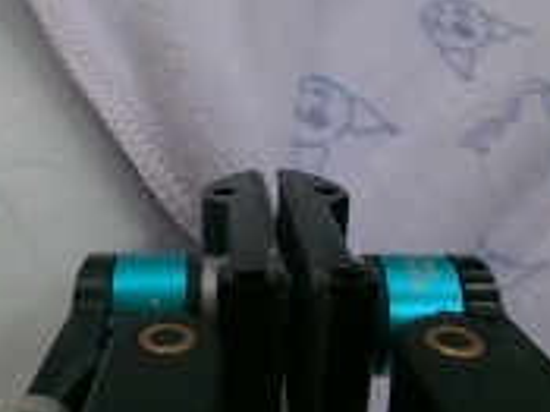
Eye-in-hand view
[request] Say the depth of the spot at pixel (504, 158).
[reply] 14.3cm
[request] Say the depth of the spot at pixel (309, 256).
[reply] 8.0cm
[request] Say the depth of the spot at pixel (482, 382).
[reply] 6.7cm
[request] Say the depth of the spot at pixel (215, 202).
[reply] 9.2cm
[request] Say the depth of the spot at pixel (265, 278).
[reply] 7.7cm
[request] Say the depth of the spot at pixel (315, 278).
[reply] 7.7cm
